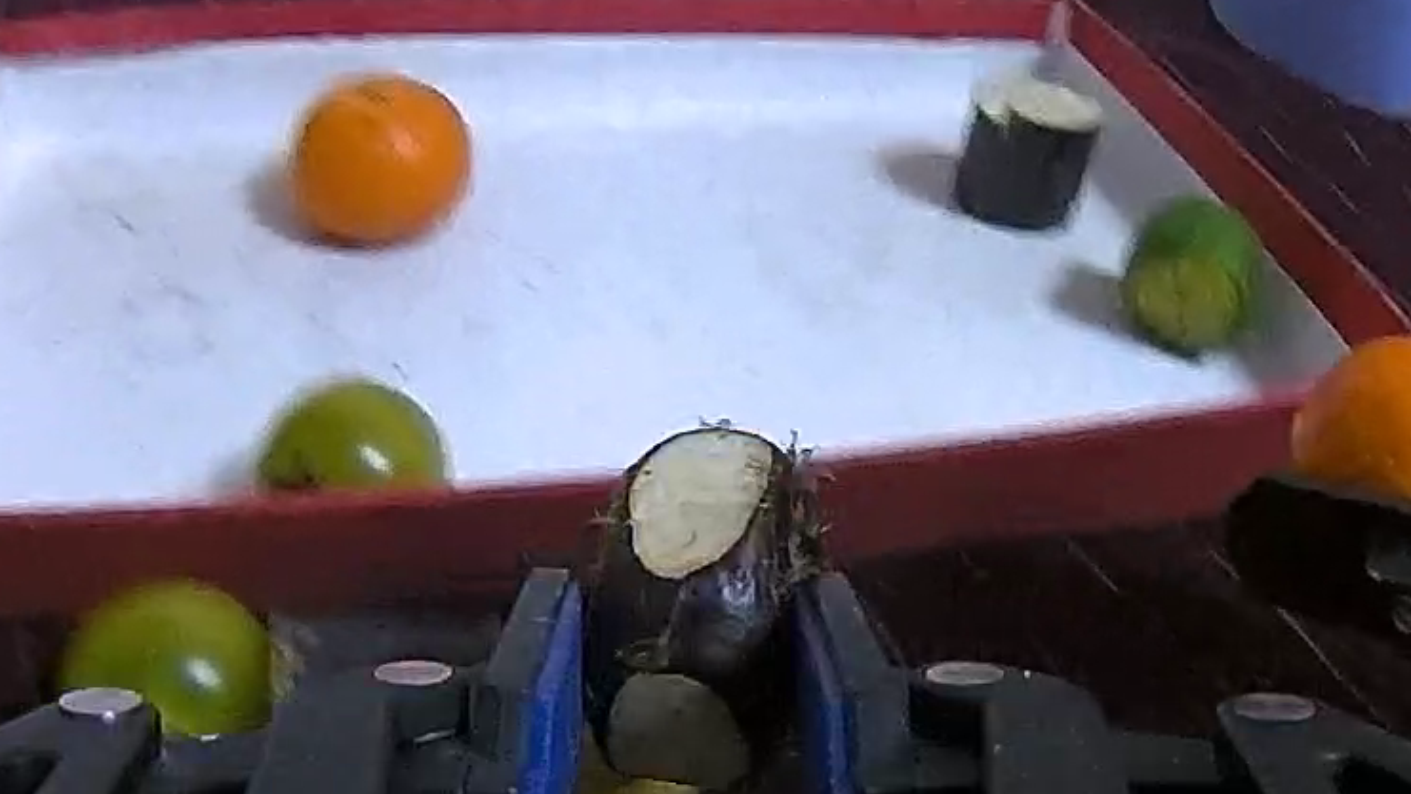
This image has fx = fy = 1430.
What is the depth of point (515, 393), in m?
0.287
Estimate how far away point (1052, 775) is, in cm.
8.6
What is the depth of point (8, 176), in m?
0.341
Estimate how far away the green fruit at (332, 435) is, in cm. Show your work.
Physical size ≈ 2.9 cm
Edge pixels: (267, 435), (440, 435)
Apparent size = 440 - 267 = 173 px
Distance = focal length * physical size / apparent size = 1430 * 2.9 / 173 = 24.0 cm
